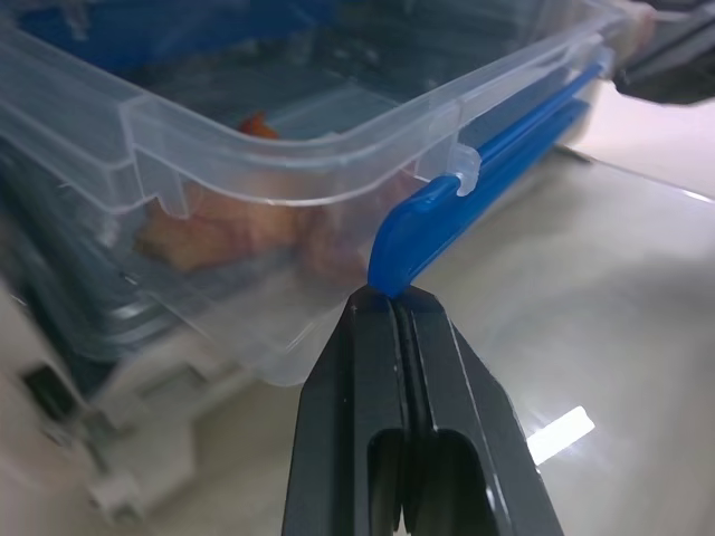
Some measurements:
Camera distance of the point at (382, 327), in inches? 2.9 in
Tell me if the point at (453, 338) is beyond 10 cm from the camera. No
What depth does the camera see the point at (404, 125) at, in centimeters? 8.7 cm
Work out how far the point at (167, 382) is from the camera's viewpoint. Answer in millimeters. 124 mm
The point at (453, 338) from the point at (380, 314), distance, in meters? 0.013 m
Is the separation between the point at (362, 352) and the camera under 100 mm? Yes
